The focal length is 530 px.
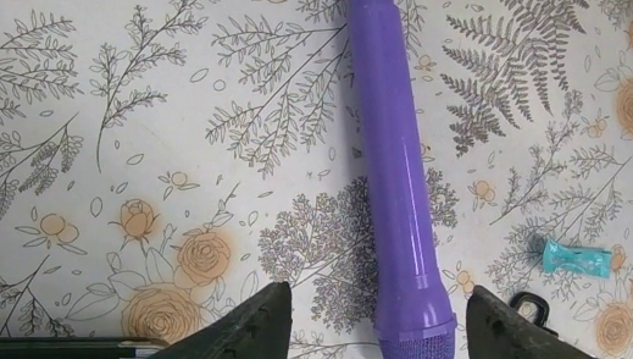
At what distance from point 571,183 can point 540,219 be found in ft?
0.122

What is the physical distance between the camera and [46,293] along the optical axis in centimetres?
27.4

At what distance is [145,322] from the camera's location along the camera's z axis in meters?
0.285

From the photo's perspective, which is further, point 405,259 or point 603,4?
point 603,4

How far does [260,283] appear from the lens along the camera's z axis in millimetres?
302

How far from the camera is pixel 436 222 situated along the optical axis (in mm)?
333

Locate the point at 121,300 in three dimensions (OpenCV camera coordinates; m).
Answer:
(-0.101, 0.064, 0.282)

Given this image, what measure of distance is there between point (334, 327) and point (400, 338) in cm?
4.9

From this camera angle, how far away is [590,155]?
14.52 inches

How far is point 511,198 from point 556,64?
10.3 cm

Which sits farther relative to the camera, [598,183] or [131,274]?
[598,183]

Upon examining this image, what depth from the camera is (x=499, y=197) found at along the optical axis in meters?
0.346

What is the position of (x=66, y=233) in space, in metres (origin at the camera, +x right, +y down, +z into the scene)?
(-0.124, 0.028, 0.277)

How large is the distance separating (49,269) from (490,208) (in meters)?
0.261

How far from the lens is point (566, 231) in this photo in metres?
0.361

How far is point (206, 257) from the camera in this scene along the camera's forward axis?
294 millimetres

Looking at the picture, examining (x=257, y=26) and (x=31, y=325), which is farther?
(x=257, y=26)

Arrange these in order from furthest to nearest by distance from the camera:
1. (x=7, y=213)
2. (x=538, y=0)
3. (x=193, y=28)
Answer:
(x=538, y=0) > (x=193, y=28) > (x=7, y=213)

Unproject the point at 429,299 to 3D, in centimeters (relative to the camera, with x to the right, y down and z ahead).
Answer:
(6.3, 6.7, 28.3)

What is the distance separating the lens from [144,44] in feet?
0.954

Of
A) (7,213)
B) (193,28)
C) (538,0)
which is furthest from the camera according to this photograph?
(538,0)

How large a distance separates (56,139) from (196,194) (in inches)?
2.79

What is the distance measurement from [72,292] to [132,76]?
0.114 metres
